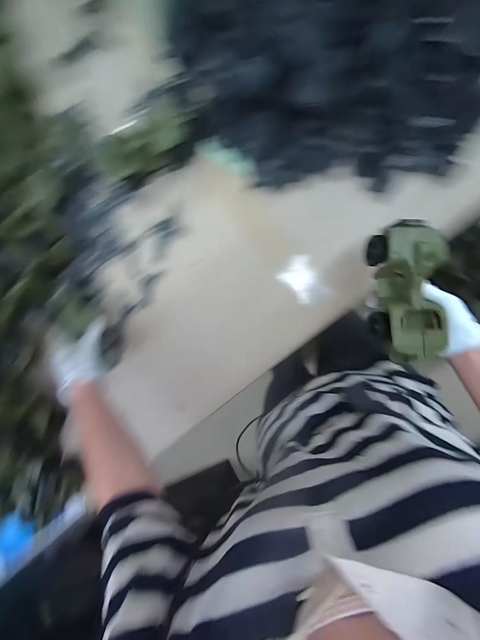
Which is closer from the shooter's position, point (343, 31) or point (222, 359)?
point (343, 31)

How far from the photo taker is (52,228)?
0.52 meters

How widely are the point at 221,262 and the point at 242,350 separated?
0.21 m

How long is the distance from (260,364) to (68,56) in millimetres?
731

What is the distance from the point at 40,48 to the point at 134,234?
1.190ft

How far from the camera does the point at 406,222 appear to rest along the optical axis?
36.1cm

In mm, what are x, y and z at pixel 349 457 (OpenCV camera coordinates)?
(107, 134, 258)

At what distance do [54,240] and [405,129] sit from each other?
664 mm

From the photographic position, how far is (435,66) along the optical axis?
38.0 cm

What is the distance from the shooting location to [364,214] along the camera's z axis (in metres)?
0.52

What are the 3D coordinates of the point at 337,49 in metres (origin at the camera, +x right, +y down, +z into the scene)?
(0.132, -0.365, 0.358)

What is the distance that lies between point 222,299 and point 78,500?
61.7 centimetres

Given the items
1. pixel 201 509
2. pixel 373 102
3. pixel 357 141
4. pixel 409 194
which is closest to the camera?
pixel 201 509

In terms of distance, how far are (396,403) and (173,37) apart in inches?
27.82

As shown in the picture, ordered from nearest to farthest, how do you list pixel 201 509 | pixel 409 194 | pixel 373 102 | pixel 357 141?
1. pixel 201 509
2. pixel 373 102
3. pixel 357 141
4. pixel 409 194

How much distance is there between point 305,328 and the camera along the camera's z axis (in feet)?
2.07

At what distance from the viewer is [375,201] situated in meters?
0.51

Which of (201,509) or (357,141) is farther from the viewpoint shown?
(357,141)

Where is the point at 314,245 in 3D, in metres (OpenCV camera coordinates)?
(0.162, -0.163, 0.577)

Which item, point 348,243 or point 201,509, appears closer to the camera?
point 201,509

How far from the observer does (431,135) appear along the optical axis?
442 millimetres

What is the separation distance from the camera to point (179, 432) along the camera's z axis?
21.65 inches

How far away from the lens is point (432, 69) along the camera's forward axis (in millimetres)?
382
